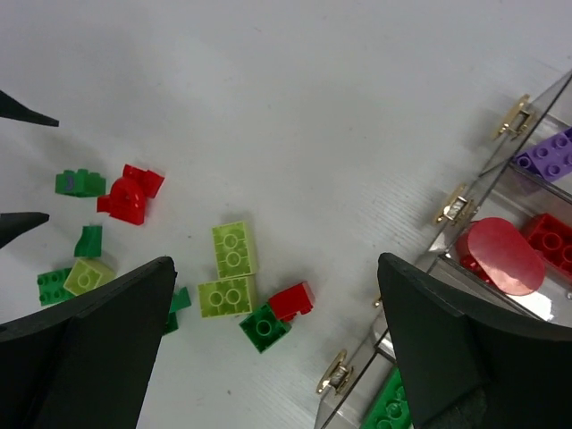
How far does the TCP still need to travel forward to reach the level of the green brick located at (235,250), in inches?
3.9 inches

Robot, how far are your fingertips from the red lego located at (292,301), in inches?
5.8 inches

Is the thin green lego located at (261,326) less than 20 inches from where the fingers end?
yep

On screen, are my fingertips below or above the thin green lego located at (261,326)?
above

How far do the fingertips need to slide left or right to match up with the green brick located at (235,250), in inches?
1.6 inches to the left

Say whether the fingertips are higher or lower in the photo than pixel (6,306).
higher

